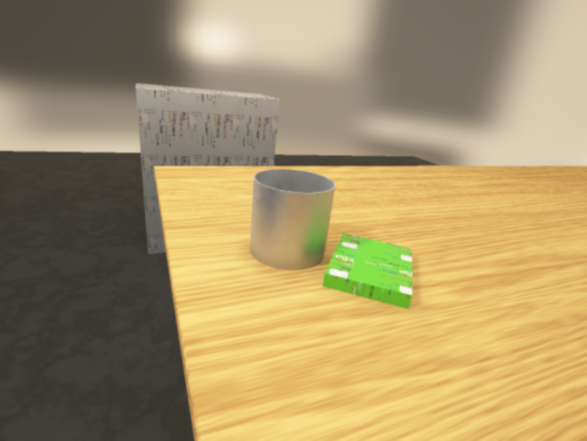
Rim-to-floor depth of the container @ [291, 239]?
Approx. 0.108 meters.
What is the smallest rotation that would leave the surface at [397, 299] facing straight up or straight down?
Approx. 90 degrees.
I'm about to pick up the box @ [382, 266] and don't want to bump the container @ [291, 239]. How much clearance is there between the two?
Approx. 0.015 meters.
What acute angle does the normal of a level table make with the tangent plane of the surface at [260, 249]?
Approx. 1 degree.
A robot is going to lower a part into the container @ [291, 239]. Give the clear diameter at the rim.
Approx. 0.110 meters.
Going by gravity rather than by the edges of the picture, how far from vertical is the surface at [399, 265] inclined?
Approx. 90 degrees.
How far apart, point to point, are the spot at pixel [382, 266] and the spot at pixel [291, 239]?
Approx. 0.129 meters.
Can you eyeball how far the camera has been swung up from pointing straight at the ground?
Approx. 67 degrees.
